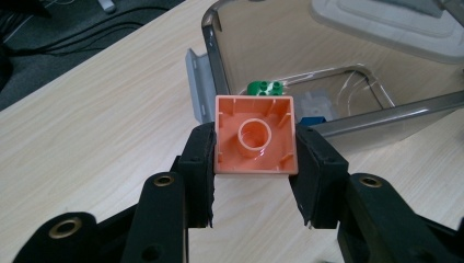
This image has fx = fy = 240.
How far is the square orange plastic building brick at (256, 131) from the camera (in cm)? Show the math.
True size: about 3.3 cm
Edges: (256, 96), (256, 172)
Size in pixels = 172 - 96 = 76 px
Depth = focal length * true size / size in pixels = 240 * 3.3 / 76 = 10.4 cm
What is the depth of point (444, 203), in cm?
24.9
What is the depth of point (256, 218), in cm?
26.0
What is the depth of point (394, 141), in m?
0.275
